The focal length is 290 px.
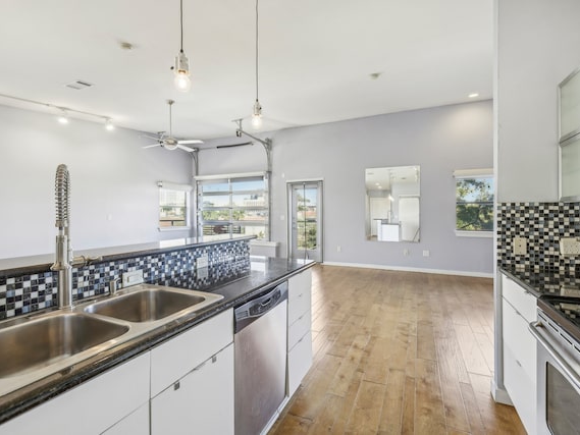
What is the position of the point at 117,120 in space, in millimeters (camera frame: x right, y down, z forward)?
(-3846, -2156, 6305)

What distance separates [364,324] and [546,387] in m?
2.09

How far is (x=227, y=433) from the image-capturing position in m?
1.27

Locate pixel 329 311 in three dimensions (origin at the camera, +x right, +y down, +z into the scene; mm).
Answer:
(497, 1197, 3750)

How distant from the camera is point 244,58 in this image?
149 inches

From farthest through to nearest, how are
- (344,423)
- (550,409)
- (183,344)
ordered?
(344,423)
(550,409)
(183,344)

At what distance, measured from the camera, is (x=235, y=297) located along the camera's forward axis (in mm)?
1334

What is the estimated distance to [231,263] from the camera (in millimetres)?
2221

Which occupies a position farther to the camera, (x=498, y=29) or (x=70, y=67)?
(x=70, y=67)

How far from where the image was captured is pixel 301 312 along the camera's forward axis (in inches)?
79.7

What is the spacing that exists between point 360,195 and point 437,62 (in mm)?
2894

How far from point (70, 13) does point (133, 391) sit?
366 centimetres

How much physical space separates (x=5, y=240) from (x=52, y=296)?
556 cm

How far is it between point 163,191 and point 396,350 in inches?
277

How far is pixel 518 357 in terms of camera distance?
1.68 meters

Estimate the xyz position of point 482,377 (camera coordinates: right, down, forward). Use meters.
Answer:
(1.47, 1.23, 2.31)

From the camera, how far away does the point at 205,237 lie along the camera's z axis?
230 cm

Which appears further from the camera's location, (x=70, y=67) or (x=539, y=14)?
(x=70, y=67)

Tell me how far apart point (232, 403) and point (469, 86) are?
5.55 meters

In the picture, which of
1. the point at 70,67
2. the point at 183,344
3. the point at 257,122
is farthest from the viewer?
the point at 70,67

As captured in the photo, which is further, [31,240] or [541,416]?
[31,240]

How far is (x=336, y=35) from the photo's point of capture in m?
3.33

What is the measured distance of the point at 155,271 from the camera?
1655 millimetres
